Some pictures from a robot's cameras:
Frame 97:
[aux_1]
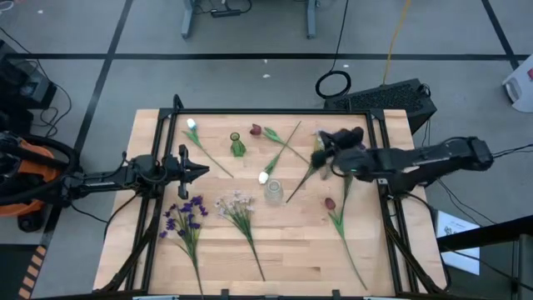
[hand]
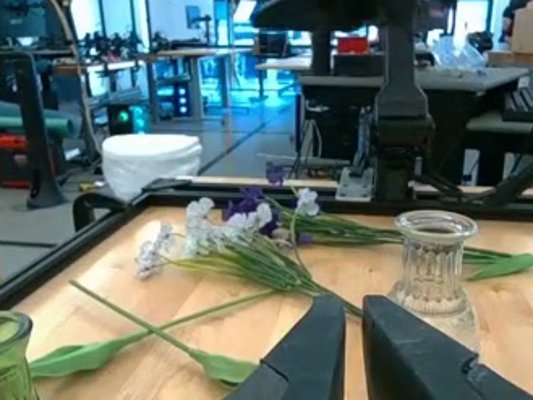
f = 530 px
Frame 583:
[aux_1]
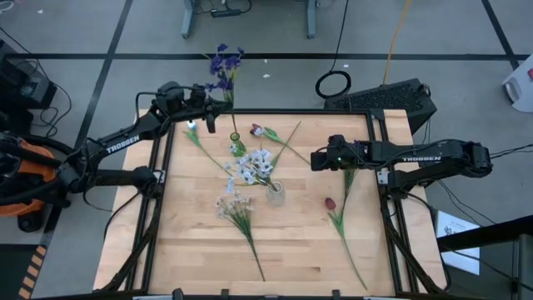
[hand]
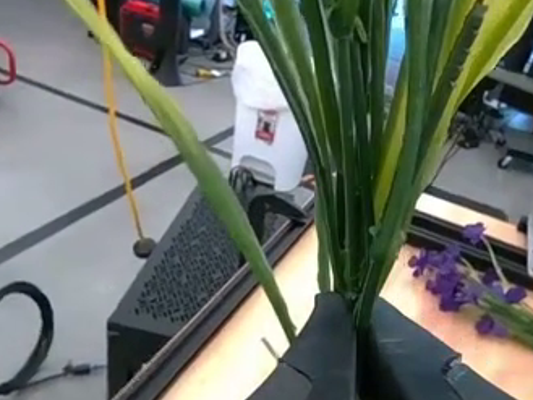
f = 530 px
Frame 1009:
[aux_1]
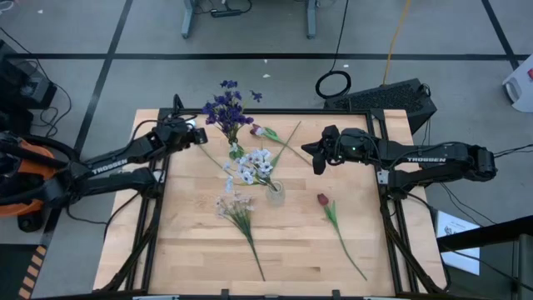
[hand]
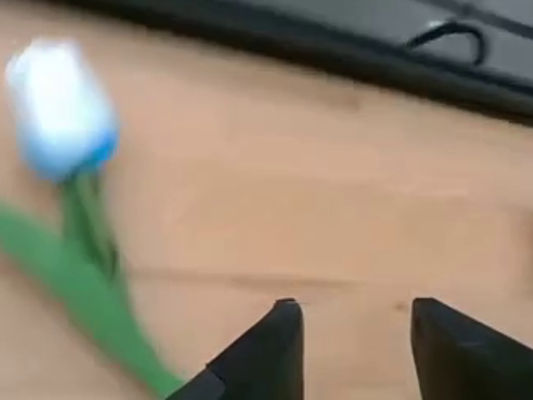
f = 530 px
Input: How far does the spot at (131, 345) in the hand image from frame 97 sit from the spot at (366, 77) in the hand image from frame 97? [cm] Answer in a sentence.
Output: That's roughly 104 cm.
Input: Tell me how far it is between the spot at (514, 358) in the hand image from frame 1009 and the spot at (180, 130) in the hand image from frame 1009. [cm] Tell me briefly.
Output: Roughly 19 cm.
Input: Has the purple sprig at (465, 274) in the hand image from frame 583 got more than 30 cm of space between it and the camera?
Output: Yes.
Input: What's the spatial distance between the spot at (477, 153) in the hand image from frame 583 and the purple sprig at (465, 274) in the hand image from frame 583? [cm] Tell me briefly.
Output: About 323 cm apart.
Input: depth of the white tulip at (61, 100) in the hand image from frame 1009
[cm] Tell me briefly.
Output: Maybe 19 cm.
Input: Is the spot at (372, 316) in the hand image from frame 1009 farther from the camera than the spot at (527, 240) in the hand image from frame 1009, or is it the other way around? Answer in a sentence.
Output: The spot at (527, 240) in the hand image from frame 1009 sits farther back.
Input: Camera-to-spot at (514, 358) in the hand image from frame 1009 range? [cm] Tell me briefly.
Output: Roughly 7 cm from the viewpoint.
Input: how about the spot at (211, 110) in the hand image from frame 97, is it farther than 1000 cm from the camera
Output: No.
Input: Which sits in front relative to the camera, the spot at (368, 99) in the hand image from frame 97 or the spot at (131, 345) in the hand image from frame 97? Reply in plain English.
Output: Looks like the spot at (131, 345) in the hand image from frame 97.
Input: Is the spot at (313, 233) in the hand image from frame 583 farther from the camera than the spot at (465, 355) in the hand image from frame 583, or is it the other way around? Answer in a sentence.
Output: The spot at (313, 233) in the hand image from frame 583 is more distant.
